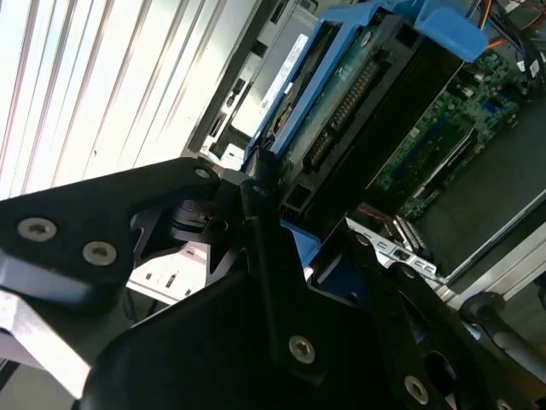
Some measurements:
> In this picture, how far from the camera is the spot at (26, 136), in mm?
496
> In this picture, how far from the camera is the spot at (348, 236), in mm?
126
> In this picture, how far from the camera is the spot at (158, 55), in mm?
439
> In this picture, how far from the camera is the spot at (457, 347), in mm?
97
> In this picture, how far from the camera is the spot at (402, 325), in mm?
88
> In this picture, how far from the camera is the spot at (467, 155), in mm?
482
